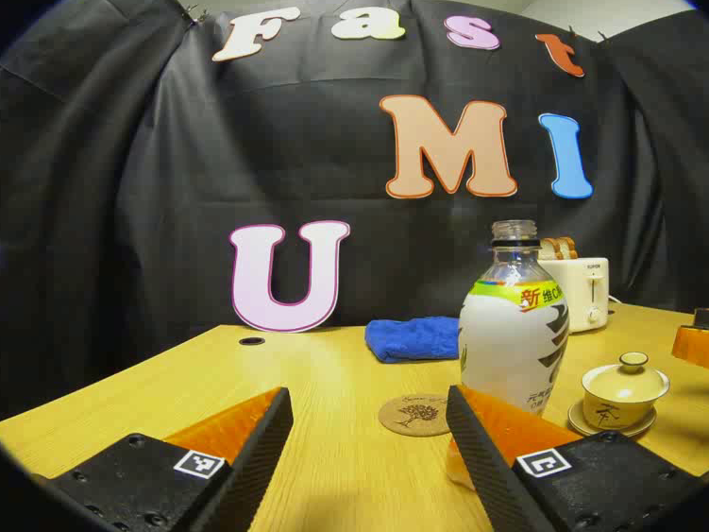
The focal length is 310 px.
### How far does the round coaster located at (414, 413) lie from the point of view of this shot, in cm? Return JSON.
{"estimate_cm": 27.3}

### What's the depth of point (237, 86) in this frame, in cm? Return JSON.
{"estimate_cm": 67.0}

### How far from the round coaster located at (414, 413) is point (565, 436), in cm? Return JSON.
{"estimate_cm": 23.1}

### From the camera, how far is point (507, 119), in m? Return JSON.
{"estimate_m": 0.654}

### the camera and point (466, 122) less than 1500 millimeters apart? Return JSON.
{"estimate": true}

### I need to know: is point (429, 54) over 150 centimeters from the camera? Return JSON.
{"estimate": false}

